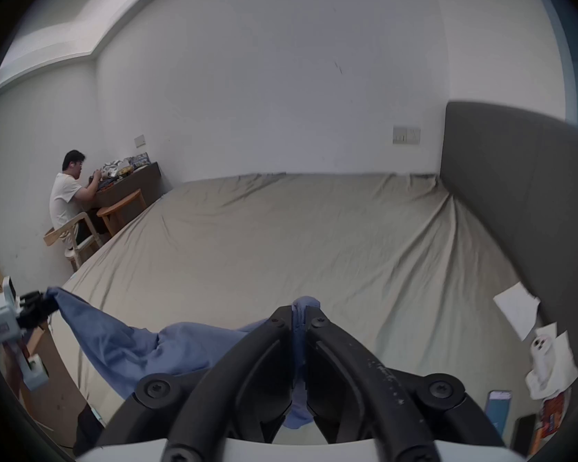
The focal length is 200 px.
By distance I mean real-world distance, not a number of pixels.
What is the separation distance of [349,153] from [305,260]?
0.817m

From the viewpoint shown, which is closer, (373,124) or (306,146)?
(373,124)

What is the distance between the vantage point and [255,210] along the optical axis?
0.891 metres

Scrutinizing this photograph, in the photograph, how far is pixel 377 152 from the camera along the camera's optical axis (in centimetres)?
103.7

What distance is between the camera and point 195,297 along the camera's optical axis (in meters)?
0.512

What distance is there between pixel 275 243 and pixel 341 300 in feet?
1.012

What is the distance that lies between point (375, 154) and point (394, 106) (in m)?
0.318

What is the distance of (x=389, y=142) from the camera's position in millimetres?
981

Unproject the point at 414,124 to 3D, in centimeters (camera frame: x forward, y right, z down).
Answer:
(86.9, 72.7, -62.2)

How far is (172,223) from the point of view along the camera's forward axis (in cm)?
91.4

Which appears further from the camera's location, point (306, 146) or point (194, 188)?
point (194, 188)

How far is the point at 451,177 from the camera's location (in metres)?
0.798

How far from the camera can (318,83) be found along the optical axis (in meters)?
0.894

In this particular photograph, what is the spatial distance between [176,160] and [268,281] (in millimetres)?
1463

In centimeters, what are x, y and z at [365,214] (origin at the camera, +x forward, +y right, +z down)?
(74.4, 30.7, -6.6)

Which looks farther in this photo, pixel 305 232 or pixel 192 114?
pixel 192 114

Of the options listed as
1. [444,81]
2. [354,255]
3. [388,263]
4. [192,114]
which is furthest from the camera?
[192,114]

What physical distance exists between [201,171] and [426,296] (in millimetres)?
1602

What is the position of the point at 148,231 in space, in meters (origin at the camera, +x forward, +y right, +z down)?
(0.891, -0.764, 0.010)

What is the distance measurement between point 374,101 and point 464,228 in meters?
0.820

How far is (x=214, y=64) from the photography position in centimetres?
91.8

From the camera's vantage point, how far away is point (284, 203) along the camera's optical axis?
907 millimetres

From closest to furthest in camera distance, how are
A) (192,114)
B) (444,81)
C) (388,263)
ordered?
1. (388,263)
2. (444,81)
3. (192,114)
